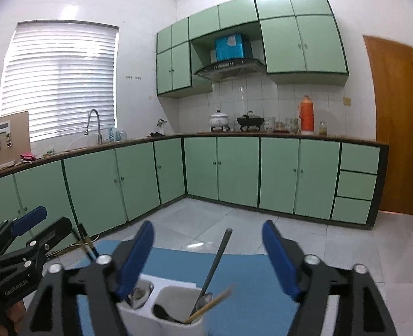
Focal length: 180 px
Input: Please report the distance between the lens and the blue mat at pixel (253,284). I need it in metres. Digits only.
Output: 0.350
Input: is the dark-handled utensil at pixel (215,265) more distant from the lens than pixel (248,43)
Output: no
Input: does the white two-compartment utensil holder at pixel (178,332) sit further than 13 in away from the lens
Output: no
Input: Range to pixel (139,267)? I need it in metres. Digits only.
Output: 0.093
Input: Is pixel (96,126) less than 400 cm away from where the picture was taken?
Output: yes
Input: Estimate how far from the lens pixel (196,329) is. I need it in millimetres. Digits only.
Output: 169
